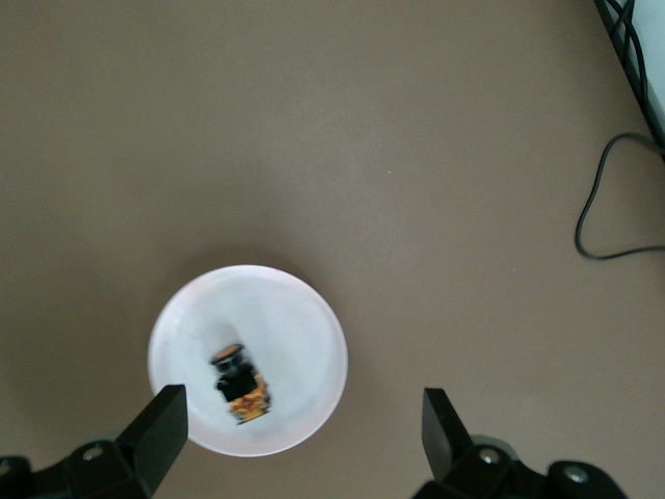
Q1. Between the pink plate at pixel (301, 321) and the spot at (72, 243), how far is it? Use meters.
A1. 0.232 meters

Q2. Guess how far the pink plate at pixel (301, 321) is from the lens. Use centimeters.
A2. 39.2 centimeters

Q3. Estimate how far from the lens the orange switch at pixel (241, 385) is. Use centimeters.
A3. 37.0 centimeters

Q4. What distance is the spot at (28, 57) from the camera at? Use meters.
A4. 0.369 meters

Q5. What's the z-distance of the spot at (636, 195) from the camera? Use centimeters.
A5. 40.5 centimeters

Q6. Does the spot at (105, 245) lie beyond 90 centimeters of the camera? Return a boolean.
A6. false

